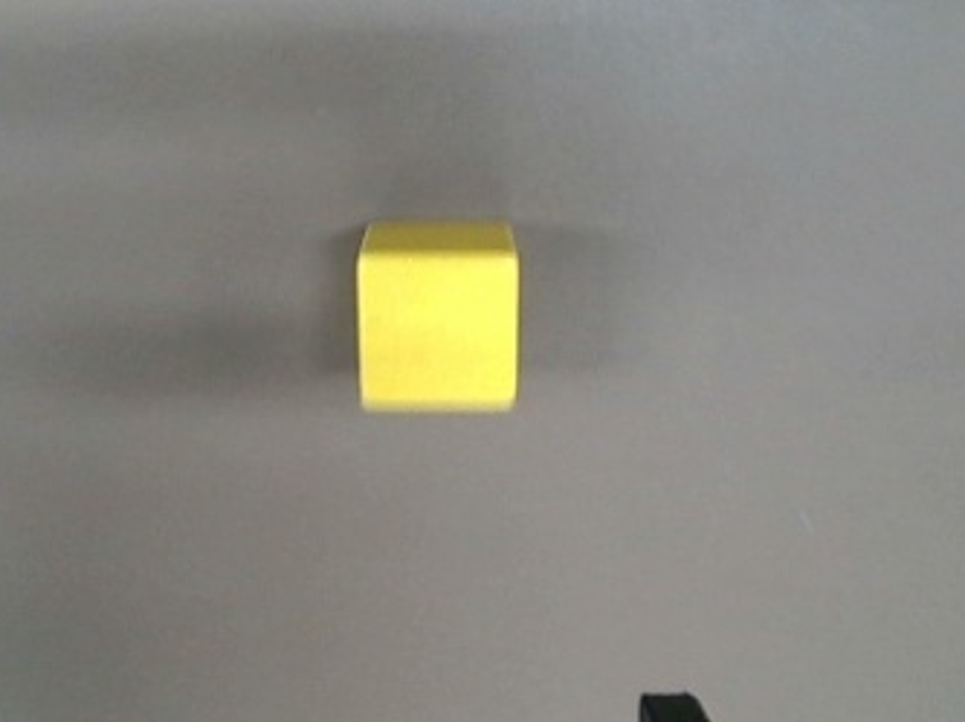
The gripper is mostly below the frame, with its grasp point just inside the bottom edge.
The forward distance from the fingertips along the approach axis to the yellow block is 18.3 centimeters.
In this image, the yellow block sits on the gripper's right.
